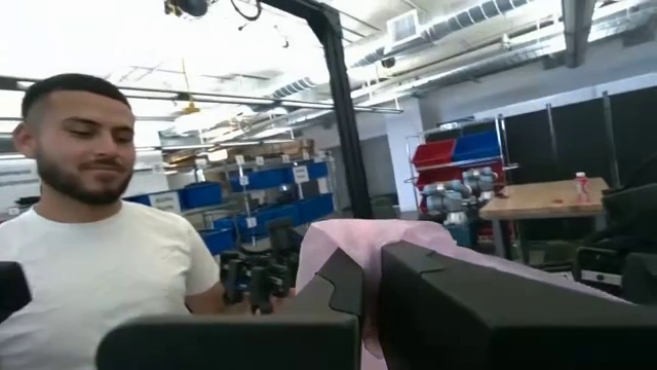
[request] Which is farther away in this picture, the white shirt @ (92, 256) or point (641, 204)?
[reply] the white shirt @ (92, 256)
[request] Distance between point (47, 235) and point (540, 83) please
[reply] about 17 ft
[request] Estimate the distance from the camera to point (607, 144).
[reply] about 12 ft
[request] Given point (540, 212) and point (463, 170), return the one closer to the camera.
[reply] point (540, 212)
[request] Along the viewing direction, how far away is point (47, 235)?
[reply] about 2 ft
[request] What's the camera depth reading for point (522, 252)?
[reply] about 10 ft
